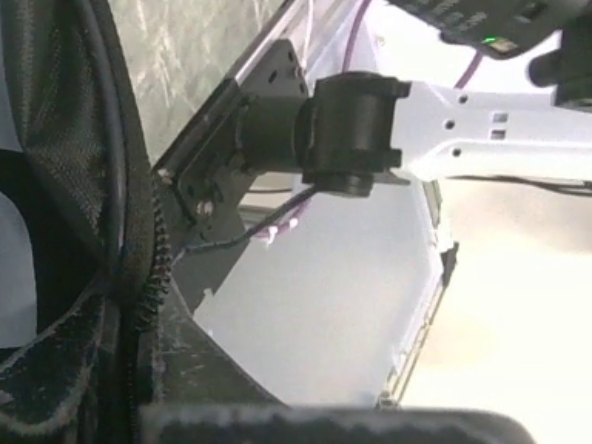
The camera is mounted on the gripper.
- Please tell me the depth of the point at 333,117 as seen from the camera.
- Seen from the camera, the point at 333,117 lies at a depth of 49.2 cm.
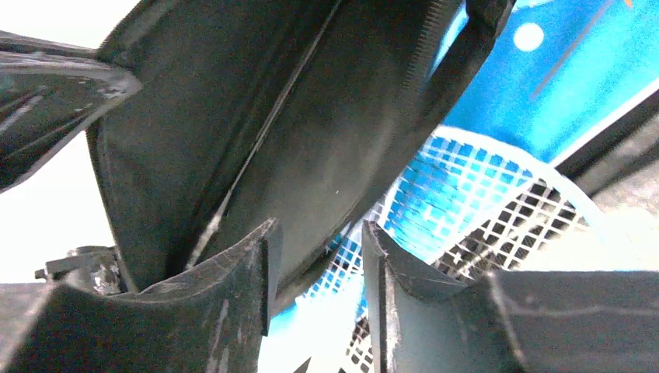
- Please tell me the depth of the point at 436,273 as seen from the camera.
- Seen from the camera, the point at 436,273 lies at a depth of 8.6 cm.
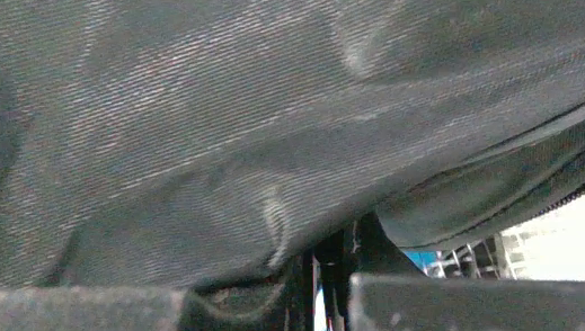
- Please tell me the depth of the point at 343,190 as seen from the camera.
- Seen from the camera, the point at 343,190 lies at a depth of 9.1 cm.
